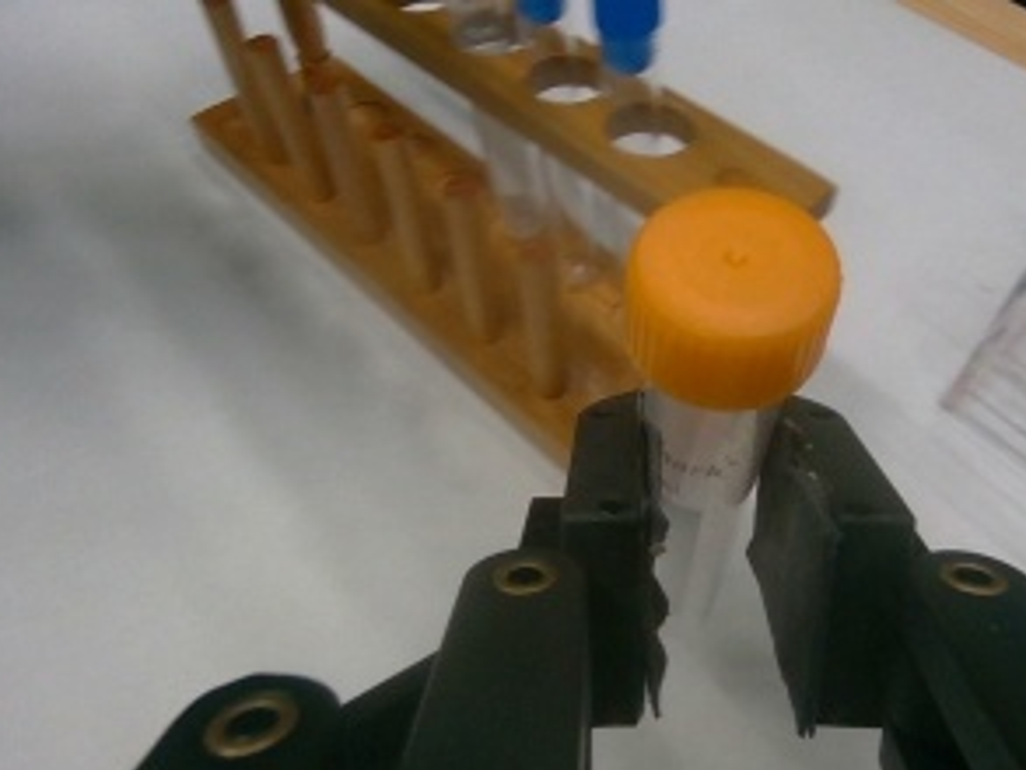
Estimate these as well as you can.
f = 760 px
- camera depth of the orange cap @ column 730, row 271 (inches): 2.3
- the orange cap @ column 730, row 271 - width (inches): 0.6
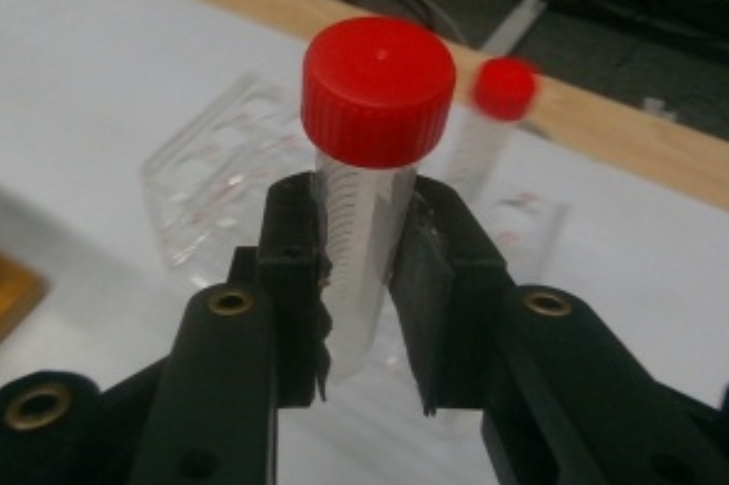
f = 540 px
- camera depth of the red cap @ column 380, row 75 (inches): 2.3
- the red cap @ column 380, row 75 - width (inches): 0.6
